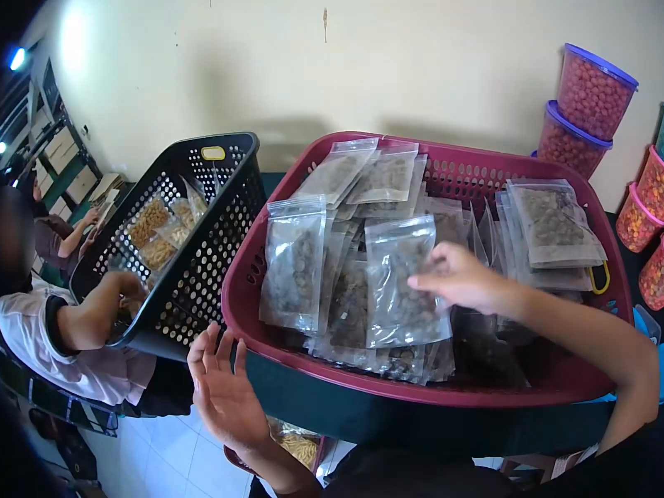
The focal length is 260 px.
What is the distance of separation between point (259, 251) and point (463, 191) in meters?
0.407

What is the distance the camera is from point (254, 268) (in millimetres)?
350

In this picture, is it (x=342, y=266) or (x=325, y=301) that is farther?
(x=342, y=266)

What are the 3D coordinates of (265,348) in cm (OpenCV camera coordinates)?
(-7.3, 10.7, 25.4)

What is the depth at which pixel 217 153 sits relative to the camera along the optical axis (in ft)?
2.026

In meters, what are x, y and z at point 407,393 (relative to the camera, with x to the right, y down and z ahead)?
(0.069, 0.142, 0.211)

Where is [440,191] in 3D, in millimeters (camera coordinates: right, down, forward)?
(225, -121, 487)

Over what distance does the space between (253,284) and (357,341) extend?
16.2 centimetres

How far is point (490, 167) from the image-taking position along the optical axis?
1.317 feet

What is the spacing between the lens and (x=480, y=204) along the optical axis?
1.510 feet

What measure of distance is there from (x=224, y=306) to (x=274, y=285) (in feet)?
0.236

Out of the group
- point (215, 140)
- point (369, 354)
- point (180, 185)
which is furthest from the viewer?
point (180, 185)

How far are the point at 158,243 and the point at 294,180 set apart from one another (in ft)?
1.569

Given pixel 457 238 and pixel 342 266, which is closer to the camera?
pixel 342 266

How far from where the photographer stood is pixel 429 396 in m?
0.204

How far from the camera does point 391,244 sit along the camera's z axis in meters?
0.328

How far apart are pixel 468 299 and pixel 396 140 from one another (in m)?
0.342

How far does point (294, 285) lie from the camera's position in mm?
311

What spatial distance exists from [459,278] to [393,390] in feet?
0.420

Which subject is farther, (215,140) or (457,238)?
(215,140)

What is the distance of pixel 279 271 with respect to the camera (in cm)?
32.5

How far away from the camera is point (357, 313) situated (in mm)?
328

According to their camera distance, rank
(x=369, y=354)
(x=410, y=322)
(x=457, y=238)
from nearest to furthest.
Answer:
1. (x=410, y=322)
2. (x=369, y=354)
3. (x=457, y=238)
